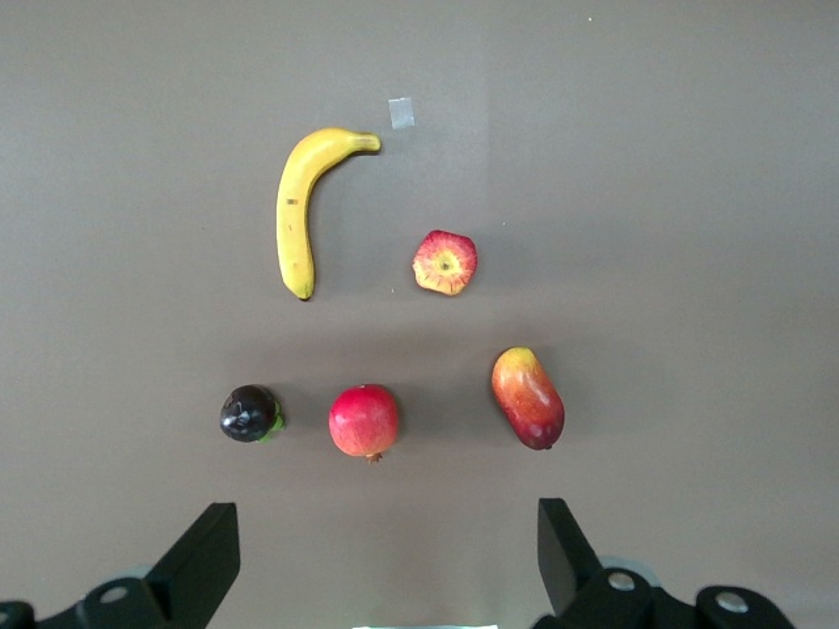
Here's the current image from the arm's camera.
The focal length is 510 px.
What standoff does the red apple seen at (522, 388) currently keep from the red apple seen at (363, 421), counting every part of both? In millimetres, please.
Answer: roughly 107 mm
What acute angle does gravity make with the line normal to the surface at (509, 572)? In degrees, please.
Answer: roughly 0 degrees
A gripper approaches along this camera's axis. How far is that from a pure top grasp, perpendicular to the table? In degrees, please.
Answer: roughly 11 degrees
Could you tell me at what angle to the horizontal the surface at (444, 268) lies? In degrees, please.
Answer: roughly 5 degrees
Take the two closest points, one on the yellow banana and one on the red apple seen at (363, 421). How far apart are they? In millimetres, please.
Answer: roughly 108 mm
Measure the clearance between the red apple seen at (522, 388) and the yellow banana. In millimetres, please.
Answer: roughly 213 mm
